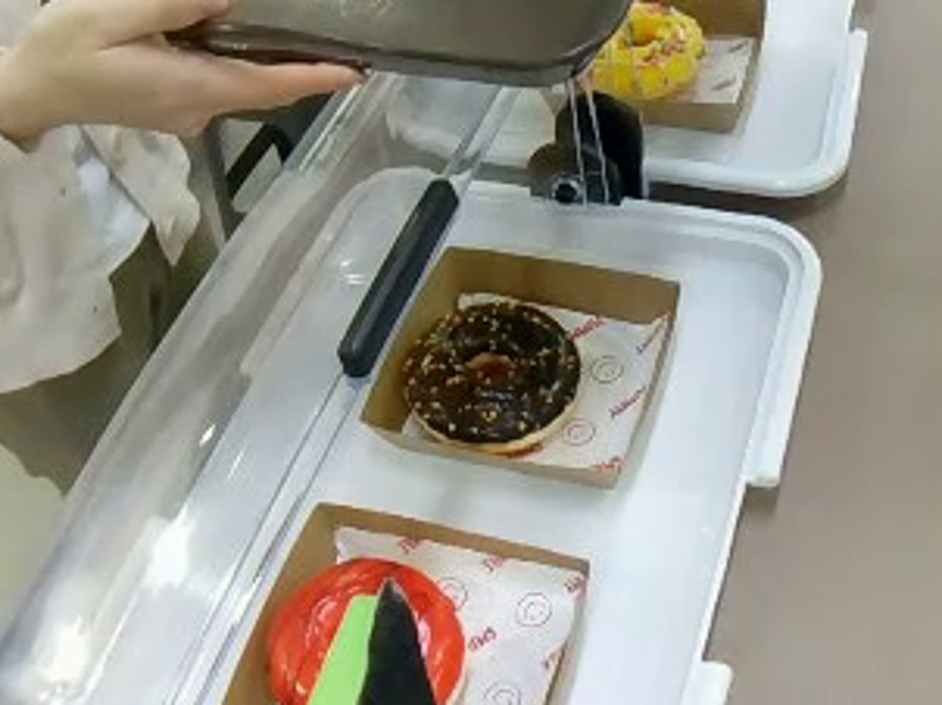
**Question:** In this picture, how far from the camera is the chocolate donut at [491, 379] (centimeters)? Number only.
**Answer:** 58.7

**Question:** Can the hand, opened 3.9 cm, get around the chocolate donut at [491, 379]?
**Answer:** No

